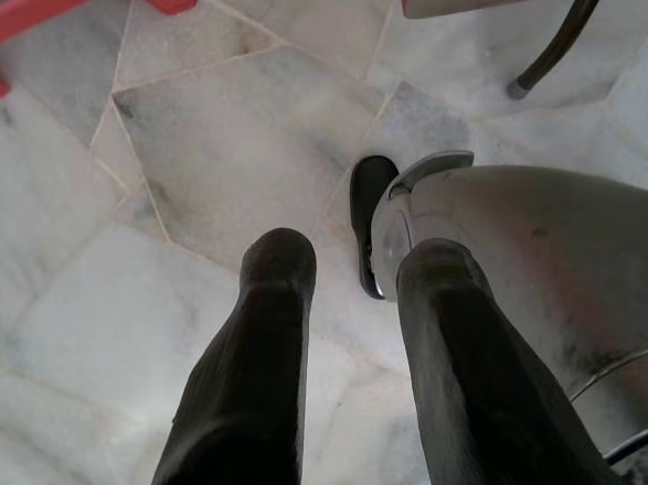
I'd like the distance from the camera to the surface at (190, 20).
[A] 107.3 centimetres [B] 380.9 centimetres [C] 56.9 centimetres [D] 202.2 centimetres
Answer: [C]
Checking: how far is the surface at (521, 149) from my camera right now?
[A] 193.9 centimetres [B] 131.5 centimetres [C] 89.2 centimetres [D] 60.5 centimetres
Answer: [D]
Compute the depth of the surface at (396, 457) in camera coordinates.
[A] 71.5 centimetres [B] 730.4 centimetres [C] 155.2 centimetres [D] 336.7 centimetres
Answer: [A]
